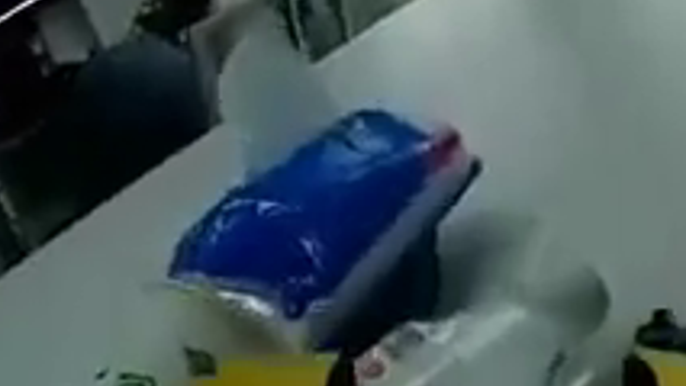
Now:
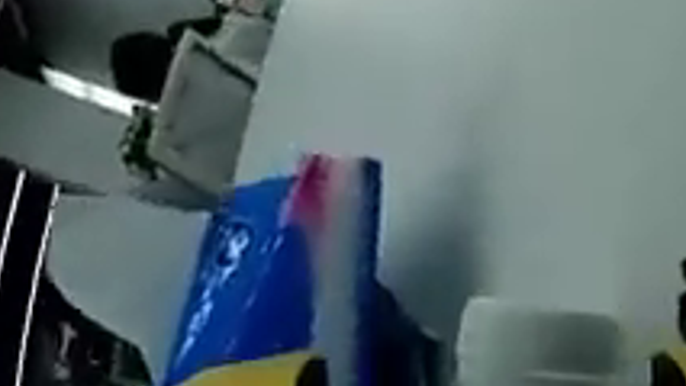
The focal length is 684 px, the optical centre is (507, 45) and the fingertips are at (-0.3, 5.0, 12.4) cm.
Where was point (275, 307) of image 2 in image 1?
[377, 188]
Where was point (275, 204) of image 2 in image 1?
[406, 136]
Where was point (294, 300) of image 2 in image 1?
[393, 195]
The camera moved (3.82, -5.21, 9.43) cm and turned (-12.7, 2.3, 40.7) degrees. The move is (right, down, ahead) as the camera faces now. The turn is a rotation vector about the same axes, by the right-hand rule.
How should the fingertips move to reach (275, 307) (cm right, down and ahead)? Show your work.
Same point in image 1: (377, 188)
Lens distortion: too large to triangulate
Depth ≈ 18.5 cm
Right of the camera ≈ -6.9 cm
Down from the camera ≈ 7.8 cm
From the fingertips = (right, down, depth) − fingertips = (-6.9, 7.8, 18.5) − (-0.3, 5.0, 12.4) = (-6.6, 2.8, 6.1) cm
Between the fingers? no
